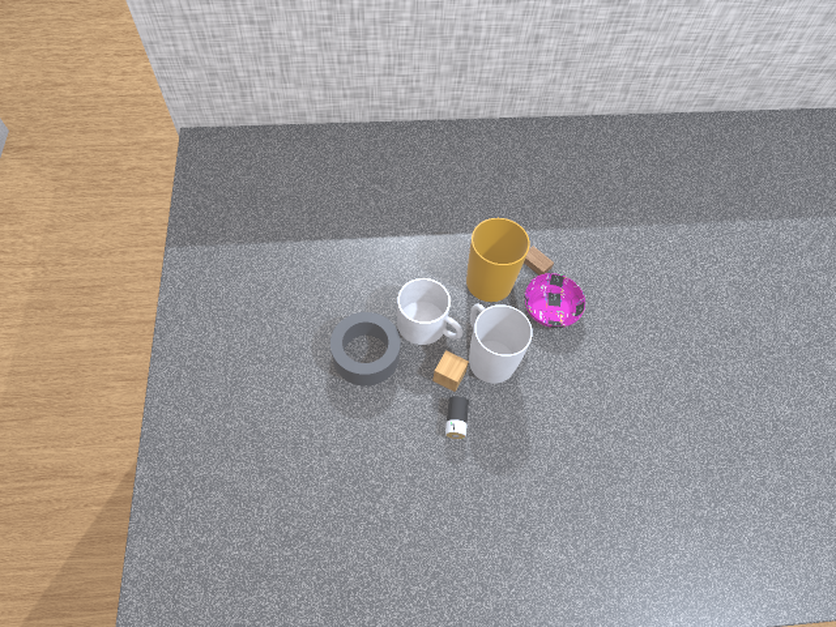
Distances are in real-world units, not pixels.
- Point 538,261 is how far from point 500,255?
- 7.5 cm.
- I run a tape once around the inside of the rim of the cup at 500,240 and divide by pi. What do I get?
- 9.3 cm.
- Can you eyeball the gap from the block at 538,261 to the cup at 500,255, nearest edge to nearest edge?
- 3.6 cm.
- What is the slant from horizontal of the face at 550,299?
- 1 degree.
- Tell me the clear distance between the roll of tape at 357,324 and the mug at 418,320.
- 1.4 cm.
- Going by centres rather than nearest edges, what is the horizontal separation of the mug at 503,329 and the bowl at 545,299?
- 15.7 cm.
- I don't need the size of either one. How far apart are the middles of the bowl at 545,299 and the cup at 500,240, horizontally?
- 12.1 cm.
